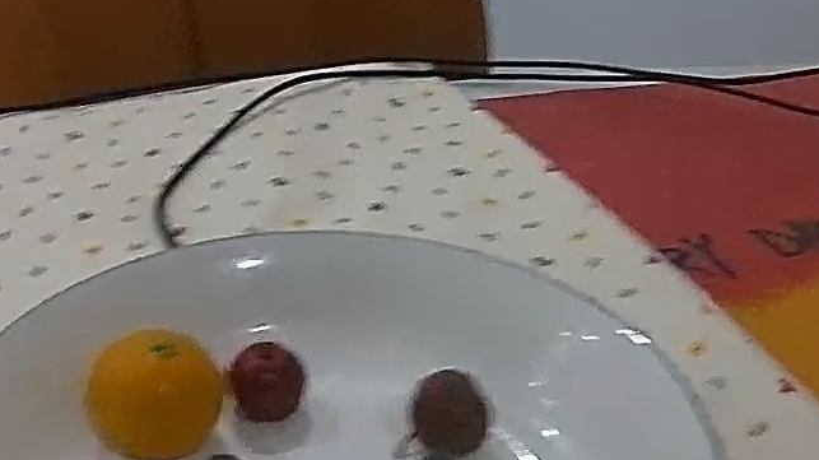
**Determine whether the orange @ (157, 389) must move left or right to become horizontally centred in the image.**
right

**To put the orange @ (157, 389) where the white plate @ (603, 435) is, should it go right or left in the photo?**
right

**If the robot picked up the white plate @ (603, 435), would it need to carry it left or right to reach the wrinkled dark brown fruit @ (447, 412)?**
left

